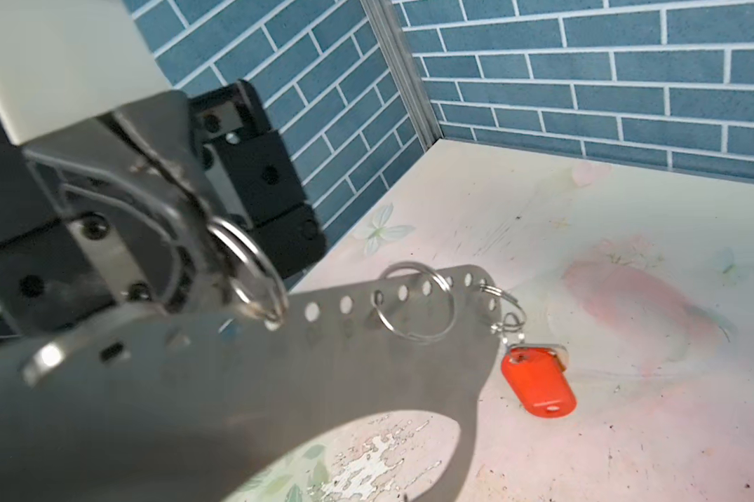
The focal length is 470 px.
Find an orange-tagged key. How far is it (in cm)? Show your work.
Pixel: (534, 367)
Edge pixels: (516, 395), (564, 364)
Apparent size = sqrt((564 - 516)**2 + (395 - 364)**2) = 57 px
True size ~ 5.6 cm
Distance = focal length * true size / apparent size = 470 * 5.6 / 57 = 46.2 cm
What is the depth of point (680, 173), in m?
0.571
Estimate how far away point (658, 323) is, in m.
0.463
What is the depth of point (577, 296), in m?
0.520
